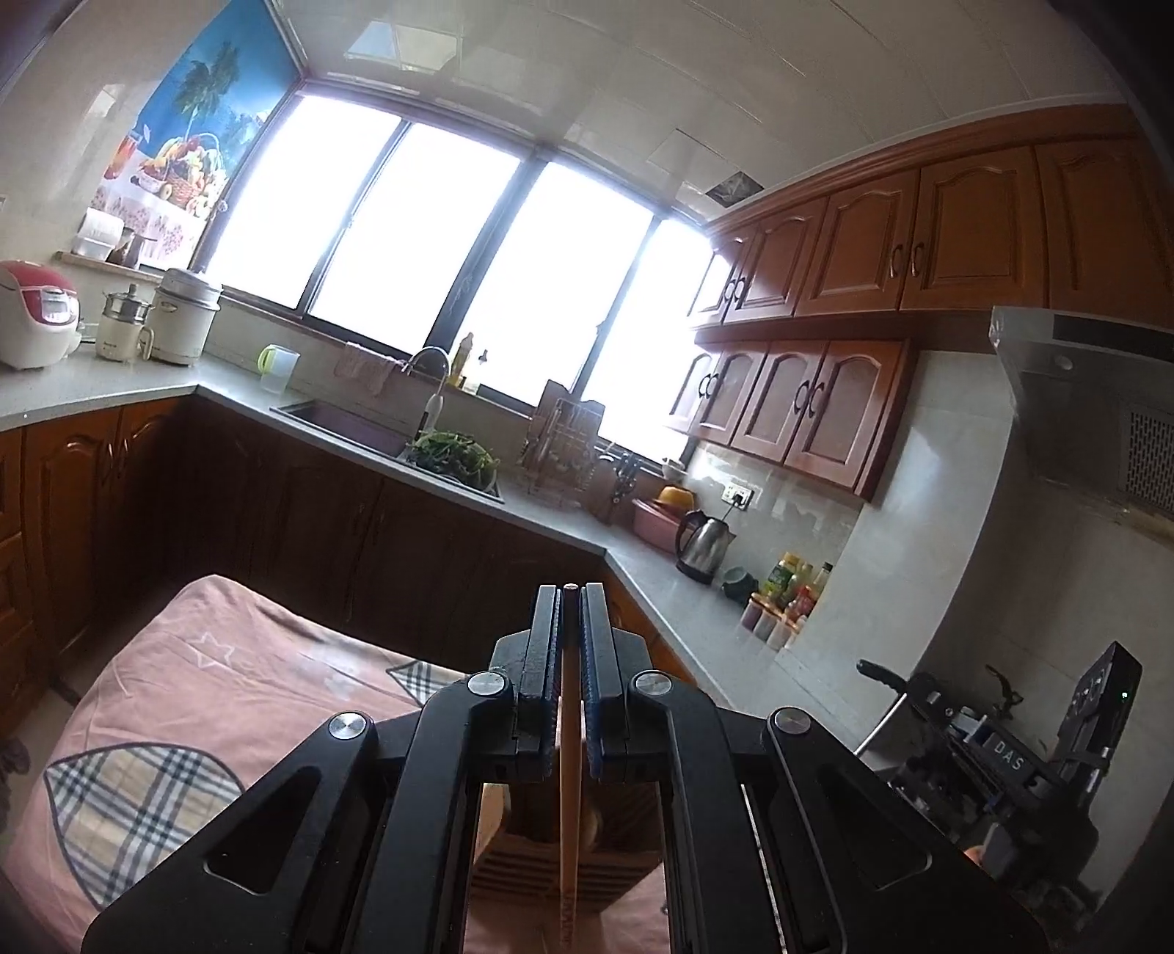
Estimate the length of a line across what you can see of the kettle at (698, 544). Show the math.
Real size: about 19.6 cm
Opposite edges: (676, 533), (724, 558)
Size in pixels = sqrt((724 - 676)^2 + (558 - 533)^2) = 54 px
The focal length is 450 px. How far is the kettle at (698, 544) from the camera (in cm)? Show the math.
Depth = focal length * real size / size in pixels = 450 * 19.6 / 54 = 163.3 cm
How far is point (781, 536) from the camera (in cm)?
144.8
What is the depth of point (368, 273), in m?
1.747
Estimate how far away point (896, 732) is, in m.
0.648
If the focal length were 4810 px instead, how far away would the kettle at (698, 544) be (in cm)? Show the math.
Depth = focal length * real size / size in pixels = 4810 * 19.6 / 54 = 1745.9 cm
